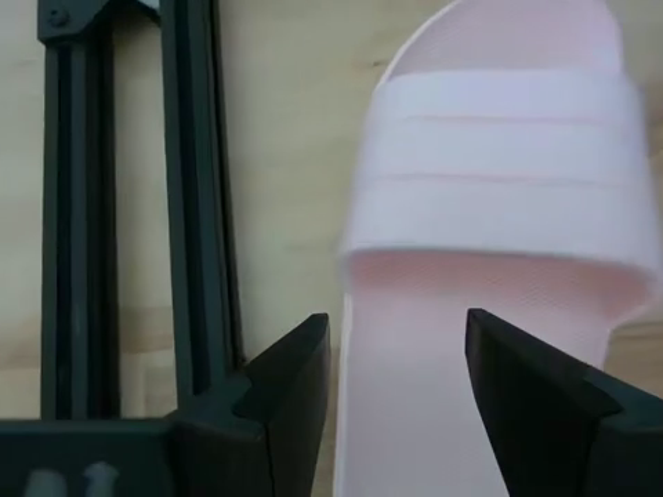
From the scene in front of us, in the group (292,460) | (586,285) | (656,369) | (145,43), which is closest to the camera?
(292,460)

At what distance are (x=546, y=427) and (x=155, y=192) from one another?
0.618 feet

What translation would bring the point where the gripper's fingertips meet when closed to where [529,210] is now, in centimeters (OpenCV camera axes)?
(4.3, -3.1, 2.1)

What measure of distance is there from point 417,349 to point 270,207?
87 millimetres

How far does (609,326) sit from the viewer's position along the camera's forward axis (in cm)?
14.7

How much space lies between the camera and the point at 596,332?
0.482 ft

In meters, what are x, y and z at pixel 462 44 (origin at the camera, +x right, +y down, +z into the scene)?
(0.051, -0.080, 0.173)

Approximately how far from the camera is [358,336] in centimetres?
17.2

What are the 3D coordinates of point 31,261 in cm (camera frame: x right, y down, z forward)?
(-13.3, 0.6, 20.4)

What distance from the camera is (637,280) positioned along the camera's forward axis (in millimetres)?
128

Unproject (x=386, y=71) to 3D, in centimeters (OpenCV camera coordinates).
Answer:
(2.4, -7.8, 19.5)

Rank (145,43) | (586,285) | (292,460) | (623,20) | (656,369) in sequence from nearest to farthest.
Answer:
(292,460)
(586,285)
(656,369)
(623,20)
(145,43)

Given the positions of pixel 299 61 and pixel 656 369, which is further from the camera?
pixel 299 61

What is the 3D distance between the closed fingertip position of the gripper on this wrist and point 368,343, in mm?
65

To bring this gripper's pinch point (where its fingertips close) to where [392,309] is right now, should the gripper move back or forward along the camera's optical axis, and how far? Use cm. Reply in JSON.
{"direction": "forward", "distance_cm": 6.0}

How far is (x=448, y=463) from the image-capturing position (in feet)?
0.53

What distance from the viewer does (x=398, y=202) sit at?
13.8 centimetres

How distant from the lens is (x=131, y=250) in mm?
204

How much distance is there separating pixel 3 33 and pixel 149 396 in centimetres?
19.6

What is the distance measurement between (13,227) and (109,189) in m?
0.05

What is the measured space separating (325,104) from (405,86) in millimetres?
60

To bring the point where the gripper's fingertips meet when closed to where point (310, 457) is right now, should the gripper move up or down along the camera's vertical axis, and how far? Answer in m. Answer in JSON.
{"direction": "down", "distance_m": 0.019}

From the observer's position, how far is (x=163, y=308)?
196 mm

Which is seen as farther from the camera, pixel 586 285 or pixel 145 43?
pixel 145 43

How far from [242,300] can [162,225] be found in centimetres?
5.2

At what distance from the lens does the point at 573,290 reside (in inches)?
5.53

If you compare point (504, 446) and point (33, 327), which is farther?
point (33, 327)
